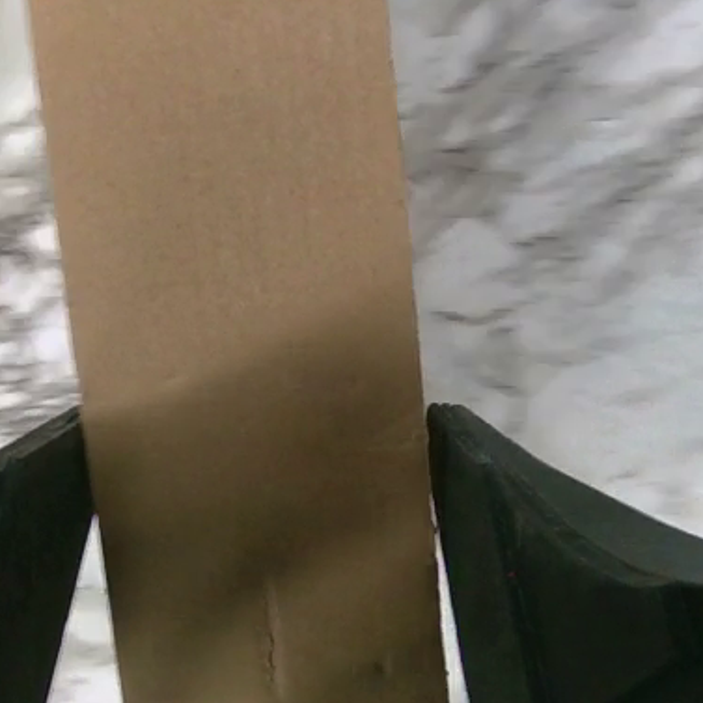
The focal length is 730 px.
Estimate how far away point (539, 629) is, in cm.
8.0
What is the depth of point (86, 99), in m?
0.123
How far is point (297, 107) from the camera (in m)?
0.123
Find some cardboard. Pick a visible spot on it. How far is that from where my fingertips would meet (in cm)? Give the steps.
Where the fingertips would meet: at (264, 419), depth: about 14.9 cm
Cardboard: at (211, 19), depth: about 12.1 cm
Ahead = object depth - fingertip depth = 12.1 - 14.9 = -2.8 cm
Right of the fingertips: about -0.7 cm
Down from the fingertips: about -7.0 cm
Distance = sqrt(ahead^2 + right^2 + down^2) = sqrt((-2.8)^2 + (-0.7)^2 + (-7.0)^2) = 7.6 cm
